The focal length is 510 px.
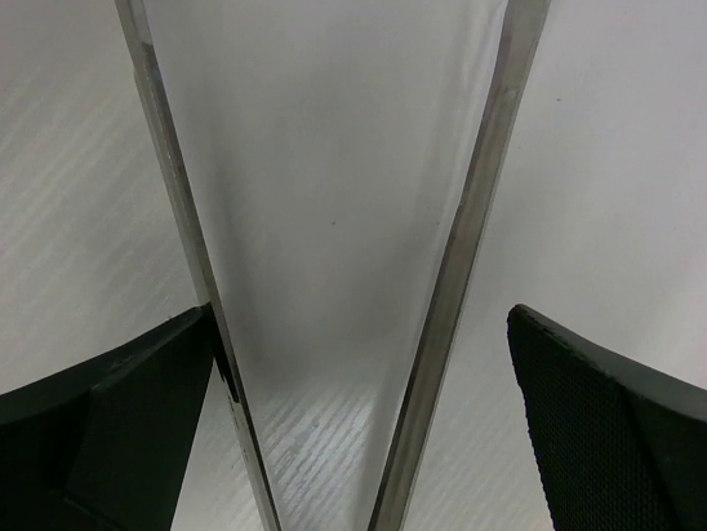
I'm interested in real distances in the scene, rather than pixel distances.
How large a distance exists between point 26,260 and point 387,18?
0.127 m

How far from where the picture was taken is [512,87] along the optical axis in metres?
0.165

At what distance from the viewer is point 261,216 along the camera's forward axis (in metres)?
0.152

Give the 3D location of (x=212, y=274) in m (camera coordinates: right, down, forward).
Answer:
(-0.042, 0.003, 0.151)

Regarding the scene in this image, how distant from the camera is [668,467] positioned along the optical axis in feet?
0.235

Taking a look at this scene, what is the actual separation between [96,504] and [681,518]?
0.299ft

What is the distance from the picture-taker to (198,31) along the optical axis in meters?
0.141

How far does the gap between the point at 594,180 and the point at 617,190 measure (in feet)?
0.035

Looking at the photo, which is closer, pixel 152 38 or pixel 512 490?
pixel 152 38

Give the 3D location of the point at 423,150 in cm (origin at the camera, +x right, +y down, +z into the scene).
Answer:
(2.3, -3.7, 16.1)

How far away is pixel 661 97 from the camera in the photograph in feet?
0.584

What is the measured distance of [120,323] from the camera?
0.148m

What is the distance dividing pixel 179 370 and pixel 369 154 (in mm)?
84

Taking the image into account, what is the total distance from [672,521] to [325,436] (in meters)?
0.111

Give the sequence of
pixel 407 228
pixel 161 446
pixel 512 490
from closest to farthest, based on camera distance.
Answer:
pixel 161 446 < pixel 407 228 < pixel 512 490

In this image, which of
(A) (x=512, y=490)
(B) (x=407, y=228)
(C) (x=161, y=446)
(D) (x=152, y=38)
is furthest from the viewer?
(A) (x=512, y=490)

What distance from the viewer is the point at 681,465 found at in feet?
0.225

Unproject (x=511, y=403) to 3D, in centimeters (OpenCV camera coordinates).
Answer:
(5.6, 4.9, 18.1)

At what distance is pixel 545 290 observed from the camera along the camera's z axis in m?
0.177

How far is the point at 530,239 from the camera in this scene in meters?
0.174

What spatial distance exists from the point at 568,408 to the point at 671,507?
36mm

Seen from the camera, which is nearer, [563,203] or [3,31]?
[3,31]

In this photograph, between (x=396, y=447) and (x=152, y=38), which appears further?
(x=396, y=447)
